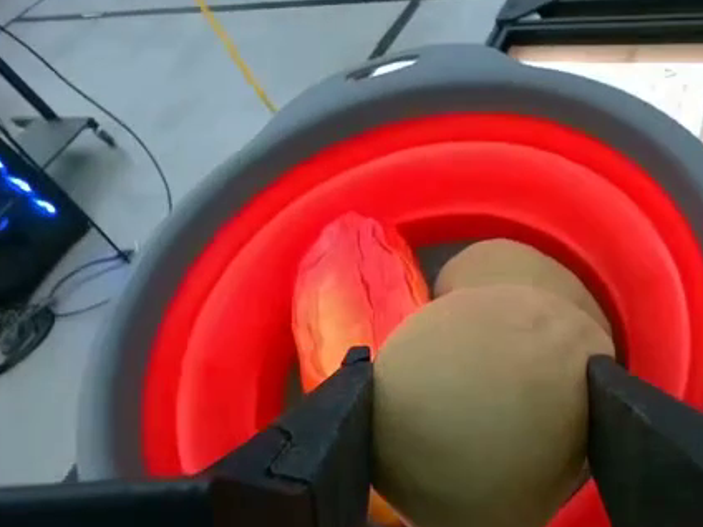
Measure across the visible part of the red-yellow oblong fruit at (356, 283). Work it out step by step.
True size ~ 5.4 cm
Edges: (297, 343), (401, 239)
Size in the image = sqrt((401 - 297)**2 + (343 - 239)**2) = 147 px
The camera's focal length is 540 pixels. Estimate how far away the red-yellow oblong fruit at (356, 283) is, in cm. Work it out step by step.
Depth = focal length * true size / size in the image = 540 * 5.4 / 147 = 19.8 cm
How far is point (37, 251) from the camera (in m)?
2.09
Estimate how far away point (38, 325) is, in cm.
192.9
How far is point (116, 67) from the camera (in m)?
3.18
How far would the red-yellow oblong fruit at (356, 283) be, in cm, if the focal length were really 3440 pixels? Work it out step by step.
Depth = focal length * true size / size in the image = 3440 * 5.4 / 147 = 126.4 cm
